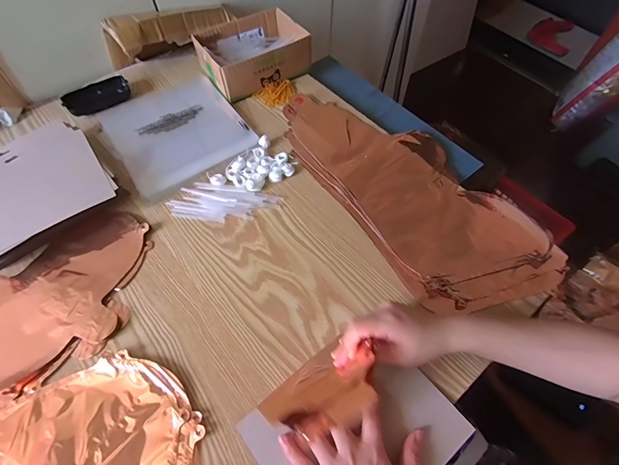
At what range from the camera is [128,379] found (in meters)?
0.391

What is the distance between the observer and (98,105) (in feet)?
2.039

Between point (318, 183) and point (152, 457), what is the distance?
401 millimetres

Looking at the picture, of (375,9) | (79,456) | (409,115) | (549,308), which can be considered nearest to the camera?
(79,456)

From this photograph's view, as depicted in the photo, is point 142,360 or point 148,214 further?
point 148,214

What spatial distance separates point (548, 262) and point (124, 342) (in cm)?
56.0

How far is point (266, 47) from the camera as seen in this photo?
699 mm

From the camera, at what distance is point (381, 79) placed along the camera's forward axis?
4.222 ft

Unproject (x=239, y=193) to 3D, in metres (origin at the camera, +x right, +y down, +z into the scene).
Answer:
(-0.105, -0.058, 0.530)

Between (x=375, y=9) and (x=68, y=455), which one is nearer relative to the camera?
(x=68, y=455)

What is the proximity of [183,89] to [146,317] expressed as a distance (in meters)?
0.447

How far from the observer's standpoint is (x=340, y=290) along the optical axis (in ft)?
1.510

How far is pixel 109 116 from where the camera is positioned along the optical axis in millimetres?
618

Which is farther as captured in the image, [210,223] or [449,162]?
[449,162]

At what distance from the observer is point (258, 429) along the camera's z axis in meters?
0.373

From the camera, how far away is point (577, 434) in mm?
692

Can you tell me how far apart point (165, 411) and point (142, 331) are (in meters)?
0.101

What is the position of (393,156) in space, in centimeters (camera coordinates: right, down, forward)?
(14.0, -12.6, 58.1)

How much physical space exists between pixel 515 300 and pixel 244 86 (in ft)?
1.798

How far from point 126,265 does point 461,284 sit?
45.1cm

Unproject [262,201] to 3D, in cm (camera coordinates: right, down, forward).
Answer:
(-7.1, -4.6, 52.5)

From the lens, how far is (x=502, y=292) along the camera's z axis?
18.14 inches

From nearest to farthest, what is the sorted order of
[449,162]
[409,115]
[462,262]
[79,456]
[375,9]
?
1. [79,456]
2. [462,262]
3. [449,162]
4. [409,115]
5. [375,9]
